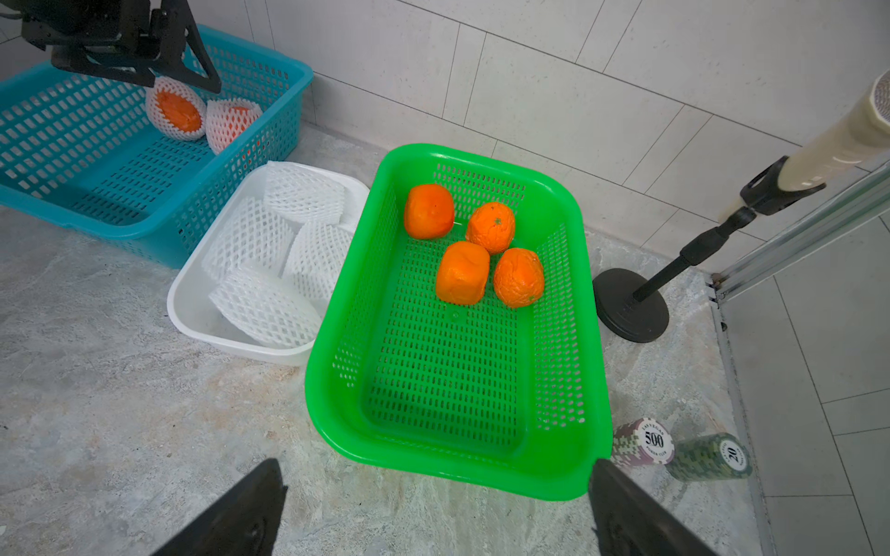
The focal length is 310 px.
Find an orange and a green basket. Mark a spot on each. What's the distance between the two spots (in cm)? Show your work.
Orange: at (461, 276), depth ≈ 37.7 cm
Green basket: at (446, 390), depth ≈ 36.4 cm
Offset across the image ≈ 12.6 cm
Depth offset = 37.7 - 36.4 = 1.3 cm
Total distance = √(offset across the image² + depth offset²) = √(12.6² + 1.3²) = 12.7 cm
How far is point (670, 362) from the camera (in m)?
0.44
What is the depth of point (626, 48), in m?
0.38
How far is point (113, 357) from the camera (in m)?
0.33
